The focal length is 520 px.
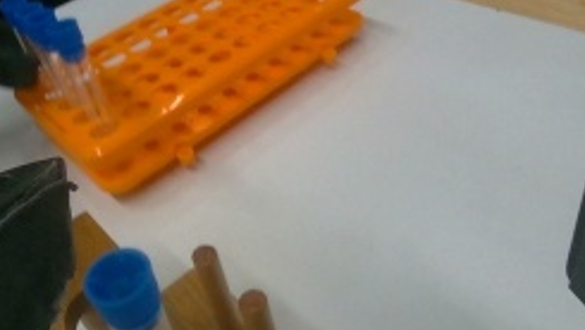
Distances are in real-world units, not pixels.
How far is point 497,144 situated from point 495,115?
0.027 m

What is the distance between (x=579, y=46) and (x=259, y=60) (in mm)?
225

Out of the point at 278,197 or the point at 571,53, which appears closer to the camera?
the point at 278,197

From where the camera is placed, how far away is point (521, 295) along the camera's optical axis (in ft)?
0.792

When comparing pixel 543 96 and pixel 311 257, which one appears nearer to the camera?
pixel 311 257

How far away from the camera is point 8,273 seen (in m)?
0.068

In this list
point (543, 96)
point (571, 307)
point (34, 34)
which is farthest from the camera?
point (543, 96)

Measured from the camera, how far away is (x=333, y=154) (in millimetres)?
326

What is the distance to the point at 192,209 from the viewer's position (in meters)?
0.309

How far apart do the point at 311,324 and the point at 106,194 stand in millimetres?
163

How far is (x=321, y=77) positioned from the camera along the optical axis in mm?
387

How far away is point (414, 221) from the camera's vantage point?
28.0 centimetres

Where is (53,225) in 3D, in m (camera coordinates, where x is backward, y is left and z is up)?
(-0.078, 0.037, -0.009)

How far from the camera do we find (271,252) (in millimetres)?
278

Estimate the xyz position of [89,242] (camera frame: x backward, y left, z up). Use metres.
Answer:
(-0.185, 0.074, -0.028)

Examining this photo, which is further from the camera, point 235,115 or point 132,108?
point 235,115

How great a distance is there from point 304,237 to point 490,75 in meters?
0.182

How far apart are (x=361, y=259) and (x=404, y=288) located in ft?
0.086

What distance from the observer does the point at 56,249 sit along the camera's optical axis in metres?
0.079

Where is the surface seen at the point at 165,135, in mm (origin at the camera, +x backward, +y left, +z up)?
(-329, 81, 19)

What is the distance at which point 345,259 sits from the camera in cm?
26.8

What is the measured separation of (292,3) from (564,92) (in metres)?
0.192

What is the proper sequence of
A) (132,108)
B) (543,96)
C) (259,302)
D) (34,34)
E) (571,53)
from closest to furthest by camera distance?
(259,302) < (34,34) < (132,108) < (543,96) < (571,53)
